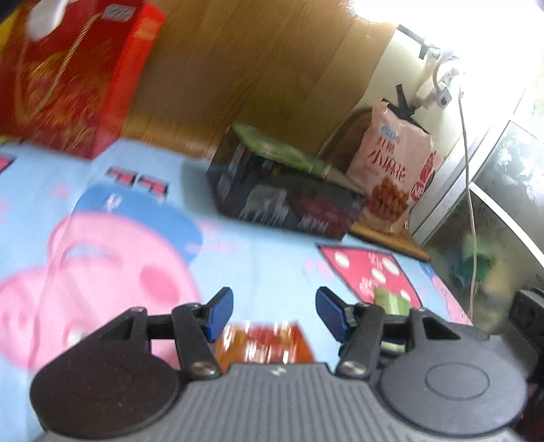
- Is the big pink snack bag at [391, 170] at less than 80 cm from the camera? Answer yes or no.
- yes
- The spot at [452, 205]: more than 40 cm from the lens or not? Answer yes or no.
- yes
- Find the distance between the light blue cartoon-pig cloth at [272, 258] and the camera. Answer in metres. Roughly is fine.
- The camera is 0.26 m from the light blue cartoon-pig cloth at [272, 258].
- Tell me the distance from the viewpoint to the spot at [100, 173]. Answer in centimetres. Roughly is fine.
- I'd say 22 cm.
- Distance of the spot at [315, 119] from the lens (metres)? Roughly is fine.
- About 0.42 m from the camera.
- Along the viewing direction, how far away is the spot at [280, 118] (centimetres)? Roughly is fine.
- The depth is 40 cm.
